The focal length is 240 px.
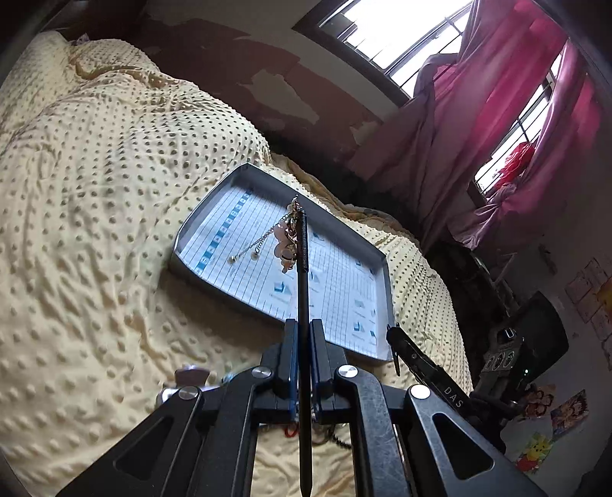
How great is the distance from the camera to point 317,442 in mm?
215

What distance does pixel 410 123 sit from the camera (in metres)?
0.88

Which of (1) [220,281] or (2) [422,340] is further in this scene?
(2) [422,340]

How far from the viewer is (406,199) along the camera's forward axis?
1127mm

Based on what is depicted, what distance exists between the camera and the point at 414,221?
45.43 inches

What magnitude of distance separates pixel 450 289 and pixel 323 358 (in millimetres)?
1326

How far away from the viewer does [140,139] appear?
263 mm

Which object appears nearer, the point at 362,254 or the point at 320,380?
the point at 320,380

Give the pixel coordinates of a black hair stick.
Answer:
(303, 291)

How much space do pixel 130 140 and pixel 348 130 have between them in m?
0.98

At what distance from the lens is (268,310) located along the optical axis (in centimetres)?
29.6

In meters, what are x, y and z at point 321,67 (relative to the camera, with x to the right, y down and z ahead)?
(0.088, -0.891, 0.775)

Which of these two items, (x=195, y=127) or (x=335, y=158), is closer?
(x=195, y=127)

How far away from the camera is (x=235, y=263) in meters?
0.30

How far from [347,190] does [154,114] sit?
0.91 metres

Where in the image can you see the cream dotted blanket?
(96, 214)

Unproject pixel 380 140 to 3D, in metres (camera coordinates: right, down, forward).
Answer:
(0.369, -0.595, 0.951)

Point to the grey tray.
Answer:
(377, 264)

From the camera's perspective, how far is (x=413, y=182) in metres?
1.05

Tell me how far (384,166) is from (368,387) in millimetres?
1154
